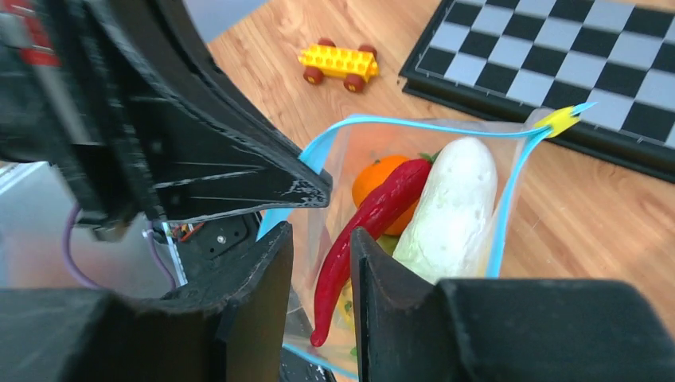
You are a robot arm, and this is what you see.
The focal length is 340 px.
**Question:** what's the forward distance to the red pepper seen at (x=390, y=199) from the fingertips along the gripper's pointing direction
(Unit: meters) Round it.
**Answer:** 0.08 m.

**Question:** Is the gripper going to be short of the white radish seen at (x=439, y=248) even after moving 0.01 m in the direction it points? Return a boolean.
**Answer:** True

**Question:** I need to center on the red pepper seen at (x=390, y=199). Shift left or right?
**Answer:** Right.

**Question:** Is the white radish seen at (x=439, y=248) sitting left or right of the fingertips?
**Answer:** Right.

